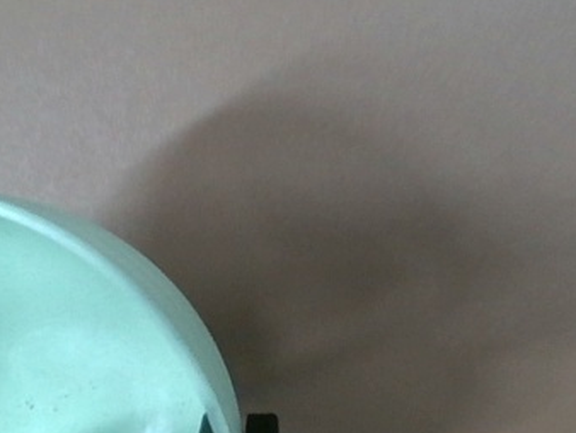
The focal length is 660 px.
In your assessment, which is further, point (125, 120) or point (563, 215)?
point (125, 120)

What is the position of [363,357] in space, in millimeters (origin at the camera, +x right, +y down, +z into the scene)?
(26, 48, 229)

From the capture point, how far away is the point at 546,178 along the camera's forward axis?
0.661ft

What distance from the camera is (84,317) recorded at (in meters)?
0.180

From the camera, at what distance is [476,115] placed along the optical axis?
0.661 feet

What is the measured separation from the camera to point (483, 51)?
197mm

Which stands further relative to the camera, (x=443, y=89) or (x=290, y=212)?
(x=290, y=212)

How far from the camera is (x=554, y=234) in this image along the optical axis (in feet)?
0.672

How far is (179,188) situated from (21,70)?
7.1cm

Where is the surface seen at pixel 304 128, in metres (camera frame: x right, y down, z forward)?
(0.005, -0.029, 0.214)

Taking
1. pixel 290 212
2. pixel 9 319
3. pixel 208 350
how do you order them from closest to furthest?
pixel 208 350
pixel 9 319
pixel 290 212

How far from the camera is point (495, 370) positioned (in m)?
0.219

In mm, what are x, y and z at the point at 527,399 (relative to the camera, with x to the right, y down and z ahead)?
(80, 61, 219)

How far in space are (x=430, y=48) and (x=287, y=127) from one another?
0.051 meters

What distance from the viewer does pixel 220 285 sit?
234 mm

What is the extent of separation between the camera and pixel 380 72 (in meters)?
0.205

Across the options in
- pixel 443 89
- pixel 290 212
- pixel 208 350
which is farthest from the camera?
pixel 290 212

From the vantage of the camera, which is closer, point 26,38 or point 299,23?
point 299,23

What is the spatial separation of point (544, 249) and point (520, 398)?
52 mm

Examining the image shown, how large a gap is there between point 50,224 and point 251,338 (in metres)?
0.112

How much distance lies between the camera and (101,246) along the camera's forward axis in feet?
0.494

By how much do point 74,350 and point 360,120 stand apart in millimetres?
110

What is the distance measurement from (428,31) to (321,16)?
0.109ft
